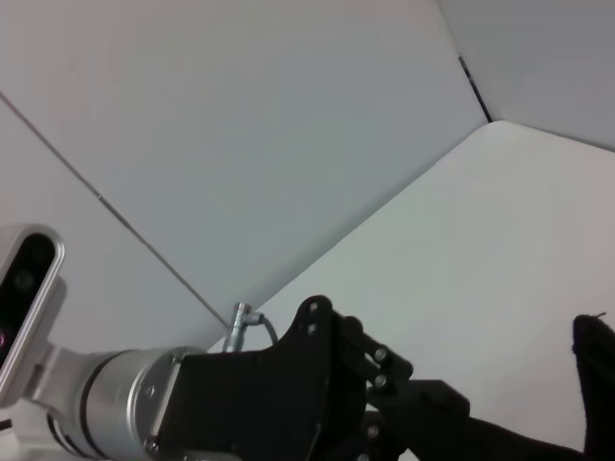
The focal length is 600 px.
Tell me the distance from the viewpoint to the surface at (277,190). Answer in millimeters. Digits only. 679
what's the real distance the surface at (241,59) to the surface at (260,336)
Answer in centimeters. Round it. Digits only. 29
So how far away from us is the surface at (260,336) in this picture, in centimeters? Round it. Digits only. 64
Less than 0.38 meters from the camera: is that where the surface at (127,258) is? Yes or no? no
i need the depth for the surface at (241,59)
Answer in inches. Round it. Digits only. 24
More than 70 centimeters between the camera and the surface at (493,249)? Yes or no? no
